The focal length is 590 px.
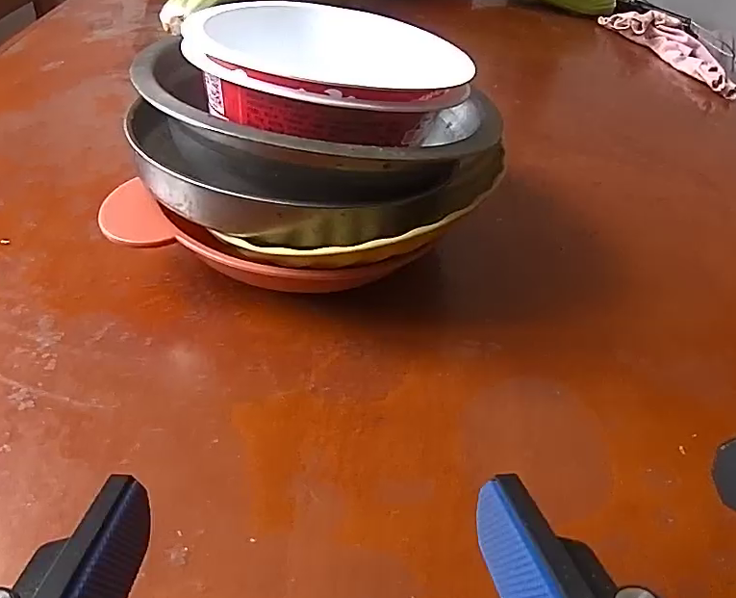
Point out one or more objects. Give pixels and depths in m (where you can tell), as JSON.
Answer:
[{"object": "orange plate", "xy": [296, 280], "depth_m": 0.200}, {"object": "white-lined red bowl", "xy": [325, 66]}, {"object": "pink cloth", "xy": [672, 42], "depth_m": 0.600}, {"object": "wooden table", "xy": [566, 254], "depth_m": 0.279}, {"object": "yellow dish", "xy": [373, 240], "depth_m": 0.189}]

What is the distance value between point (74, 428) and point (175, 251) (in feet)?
0.300

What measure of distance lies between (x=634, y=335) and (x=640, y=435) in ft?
0.181

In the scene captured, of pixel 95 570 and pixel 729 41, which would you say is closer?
pixel 95 570

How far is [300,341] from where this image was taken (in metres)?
0.214

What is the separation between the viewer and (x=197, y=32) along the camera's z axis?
0.184 m

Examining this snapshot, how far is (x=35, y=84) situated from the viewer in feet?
1.153

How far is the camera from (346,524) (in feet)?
0.541

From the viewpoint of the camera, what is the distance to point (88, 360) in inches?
7.58

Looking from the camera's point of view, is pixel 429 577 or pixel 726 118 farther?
pixel 726 118

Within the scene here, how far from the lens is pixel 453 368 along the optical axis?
0.215 metres

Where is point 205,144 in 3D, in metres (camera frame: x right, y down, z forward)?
(-0.049, -0.048, 0.173)

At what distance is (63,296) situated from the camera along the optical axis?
21.3 cm

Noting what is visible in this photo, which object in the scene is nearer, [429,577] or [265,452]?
[429,577]

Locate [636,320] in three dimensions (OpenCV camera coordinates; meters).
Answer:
(0.124, 0.008, 0.252)

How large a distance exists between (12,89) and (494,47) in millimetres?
405

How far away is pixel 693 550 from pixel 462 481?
0.090 m

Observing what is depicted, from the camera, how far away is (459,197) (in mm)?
202
